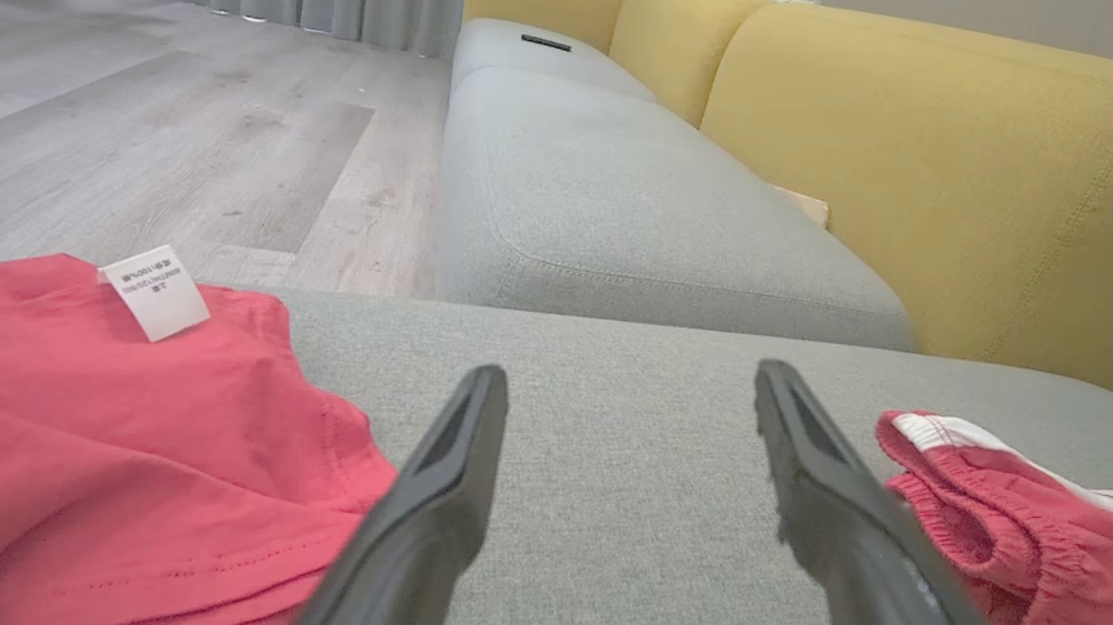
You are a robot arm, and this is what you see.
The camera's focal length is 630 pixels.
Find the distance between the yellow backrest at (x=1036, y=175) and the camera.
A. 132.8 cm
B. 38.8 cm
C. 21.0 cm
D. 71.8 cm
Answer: D
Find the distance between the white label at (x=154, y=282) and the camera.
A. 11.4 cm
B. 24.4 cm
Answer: B
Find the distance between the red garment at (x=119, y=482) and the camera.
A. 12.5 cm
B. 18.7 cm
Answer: B
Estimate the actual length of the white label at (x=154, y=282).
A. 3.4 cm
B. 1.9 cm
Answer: A
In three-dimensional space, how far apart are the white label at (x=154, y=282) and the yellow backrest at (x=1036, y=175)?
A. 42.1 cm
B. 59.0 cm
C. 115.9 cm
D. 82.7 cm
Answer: D
